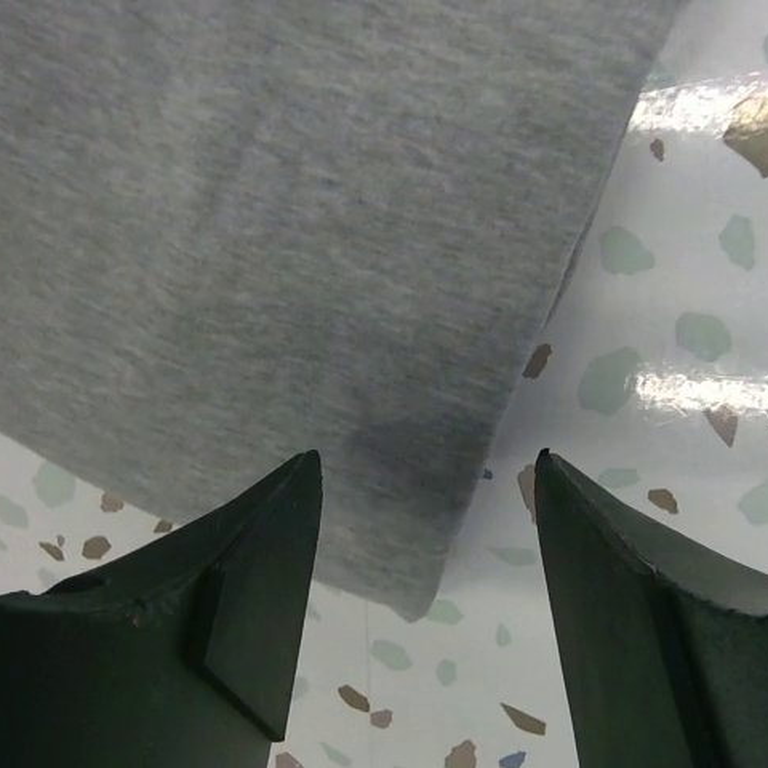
Question: 0.09 meters forward along the gripper axis — would that still leave it short of the grey cloth at <224, 236>? Yes or no?
Answer: No.

Question: Would the tool's pointing direction hit within 0.026 meters of the grey cloth at <224, 236>? Yes or no?
Answer: No.

